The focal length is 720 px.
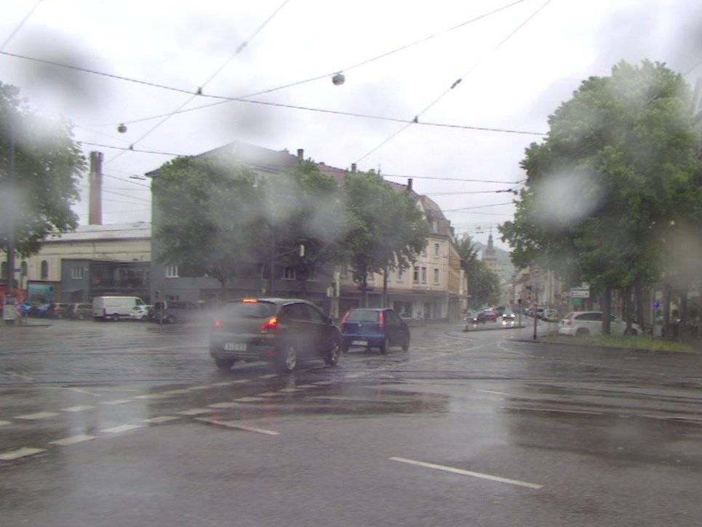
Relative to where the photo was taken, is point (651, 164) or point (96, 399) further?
point (651, 164)

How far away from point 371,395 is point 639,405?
12080 mm

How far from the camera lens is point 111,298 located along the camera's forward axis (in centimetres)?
6771

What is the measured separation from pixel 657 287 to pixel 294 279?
1379 inches

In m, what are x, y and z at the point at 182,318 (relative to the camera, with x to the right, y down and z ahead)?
(-13.56, 4.31, 57.69)

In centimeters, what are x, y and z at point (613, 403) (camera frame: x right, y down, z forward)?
(404, 207, 1089)

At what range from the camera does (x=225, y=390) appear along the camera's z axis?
47.7ft

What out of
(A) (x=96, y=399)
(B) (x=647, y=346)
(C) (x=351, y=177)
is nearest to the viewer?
(A) (x=96, y=399)

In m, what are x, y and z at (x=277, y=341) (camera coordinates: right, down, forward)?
(-1.54, 1.56, 14.93)

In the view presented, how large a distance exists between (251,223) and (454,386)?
48.9 m

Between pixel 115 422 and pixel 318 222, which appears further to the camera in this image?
pixel 318 222

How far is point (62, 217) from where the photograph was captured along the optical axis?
60.2 metres

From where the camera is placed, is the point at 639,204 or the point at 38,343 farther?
the point at 38,343

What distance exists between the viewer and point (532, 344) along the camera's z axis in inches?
2773

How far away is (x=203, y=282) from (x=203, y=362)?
55605 millimetres

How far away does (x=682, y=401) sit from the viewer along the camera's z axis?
37.2ft

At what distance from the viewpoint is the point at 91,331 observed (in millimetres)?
66755

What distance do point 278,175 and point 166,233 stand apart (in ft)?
44.5

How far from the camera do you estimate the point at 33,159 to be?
5601 cm

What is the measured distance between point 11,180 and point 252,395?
48.9 m

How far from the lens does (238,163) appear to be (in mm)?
60893

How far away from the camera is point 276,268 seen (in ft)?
238

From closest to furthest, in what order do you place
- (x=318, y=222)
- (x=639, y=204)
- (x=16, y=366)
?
(x=639, y=204) < (x=16, y=366) < (x=318, y=222)
